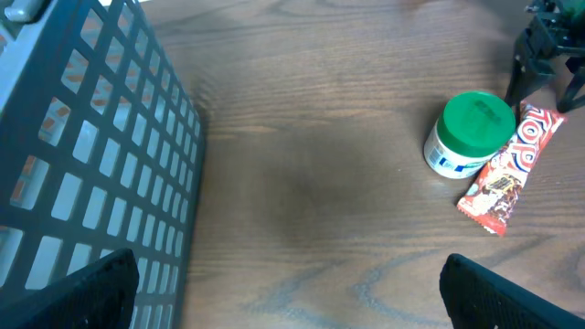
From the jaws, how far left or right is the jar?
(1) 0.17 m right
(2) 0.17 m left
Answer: (1) 0.17 m right
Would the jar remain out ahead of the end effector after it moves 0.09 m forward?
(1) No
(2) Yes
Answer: (2) Yes
